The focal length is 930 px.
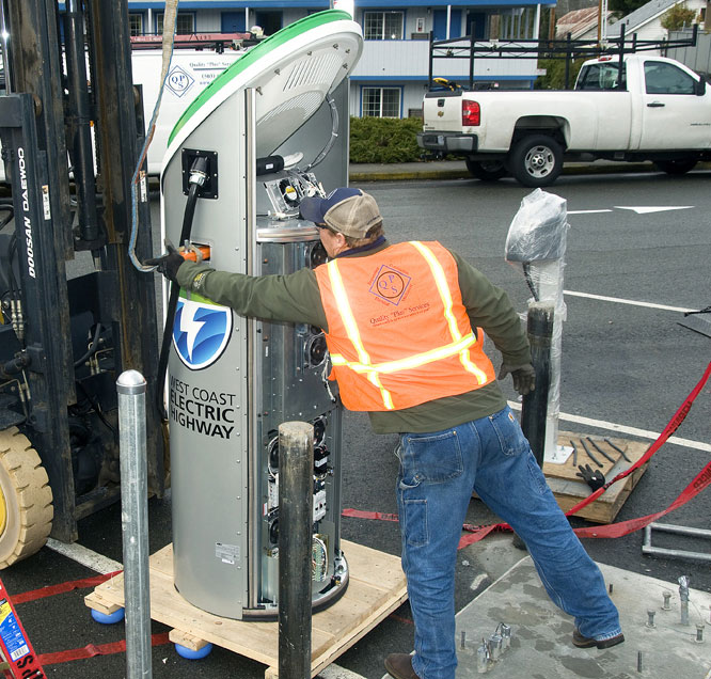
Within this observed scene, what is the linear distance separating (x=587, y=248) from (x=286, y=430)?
9.38 metres

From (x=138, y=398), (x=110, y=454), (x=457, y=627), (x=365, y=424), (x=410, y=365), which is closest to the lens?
(x=138, y=398)

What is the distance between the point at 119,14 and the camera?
4375 millimetres

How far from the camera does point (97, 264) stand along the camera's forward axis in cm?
499

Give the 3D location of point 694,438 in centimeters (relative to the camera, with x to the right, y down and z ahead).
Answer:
(220, 64, 605)

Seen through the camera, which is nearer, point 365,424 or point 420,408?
point 420,408

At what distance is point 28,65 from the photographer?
13.3ft

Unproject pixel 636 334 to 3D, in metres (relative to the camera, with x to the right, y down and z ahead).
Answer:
(2.49, -0.04, 8.27)

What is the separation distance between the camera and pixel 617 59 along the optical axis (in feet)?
54.3

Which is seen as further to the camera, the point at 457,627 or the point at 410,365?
the point at 457,627

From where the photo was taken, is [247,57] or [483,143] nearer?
[247,57]

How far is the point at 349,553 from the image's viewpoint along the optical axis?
14.4 ft

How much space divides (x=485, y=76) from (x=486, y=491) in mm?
33509

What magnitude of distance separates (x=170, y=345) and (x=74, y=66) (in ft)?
4.74

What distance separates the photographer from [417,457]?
334 centimetres

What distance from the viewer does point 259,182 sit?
366 centimetres

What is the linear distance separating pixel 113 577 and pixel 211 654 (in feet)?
2.12

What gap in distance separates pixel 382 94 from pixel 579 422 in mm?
32385

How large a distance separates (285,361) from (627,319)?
18.8 feet

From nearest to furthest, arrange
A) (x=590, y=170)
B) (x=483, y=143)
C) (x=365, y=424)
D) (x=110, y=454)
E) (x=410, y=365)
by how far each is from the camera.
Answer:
1. (x=410, y=365)
2. (x=110, y=454)
3. (x=365, y=424)
4. (x=483, y=143)
5. (x=590, y=170)

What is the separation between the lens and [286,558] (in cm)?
300

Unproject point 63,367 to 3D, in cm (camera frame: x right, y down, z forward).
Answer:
(-135, 13, 433)

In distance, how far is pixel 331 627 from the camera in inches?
149
